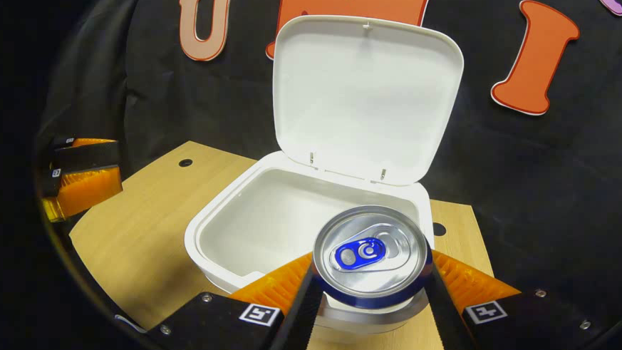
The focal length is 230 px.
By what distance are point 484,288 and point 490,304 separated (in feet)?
0.080

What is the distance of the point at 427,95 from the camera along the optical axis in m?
0.176

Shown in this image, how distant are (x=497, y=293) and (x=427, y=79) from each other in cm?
19.3

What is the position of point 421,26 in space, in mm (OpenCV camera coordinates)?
(180, -307, 293)

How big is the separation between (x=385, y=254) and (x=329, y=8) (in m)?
0.470

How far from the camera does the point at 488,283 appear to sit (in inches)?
3.01

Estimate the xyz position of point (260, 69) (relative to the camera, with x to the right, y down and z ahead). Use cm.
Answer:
(-14.3, -29.1, 51.3)

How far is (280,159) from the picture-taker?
0.294 meters

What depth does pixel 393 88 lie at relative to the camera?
0.615 ft

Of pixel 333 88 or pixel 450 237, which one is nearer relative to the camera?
pixel 333 88

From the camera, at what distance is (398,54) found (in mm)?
164

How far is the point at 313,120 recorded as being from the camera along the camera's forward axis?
248 millimetres

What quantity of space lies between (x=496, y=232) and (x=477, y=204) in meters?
0.157

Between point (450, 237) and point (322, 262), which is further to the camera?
point (450, 237)

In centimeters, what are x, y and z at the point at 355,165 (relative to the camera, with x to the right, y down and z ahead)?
(5.1, -1.3, 26.0)

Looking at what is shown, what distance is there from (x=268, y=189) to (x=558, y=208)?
0.715 metres

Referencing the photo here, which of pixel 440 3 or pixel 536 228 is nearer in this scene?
pixel 440 3

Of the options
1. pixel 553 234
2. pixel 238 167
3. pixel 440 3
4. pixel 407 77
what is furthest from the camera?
pixel 238 167

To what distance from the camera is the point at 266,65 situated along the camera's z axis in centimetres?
49.8

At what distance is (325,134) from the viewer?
25.2 cm

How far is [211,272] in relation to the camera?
0.485 ft

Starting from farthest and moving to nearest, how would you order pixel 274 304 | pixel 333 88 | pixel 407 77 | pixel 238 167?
pixel 238 167, pixel 333 88, pixel 407 77, pixel 274 304

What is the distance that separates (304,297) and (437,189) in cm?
57.4
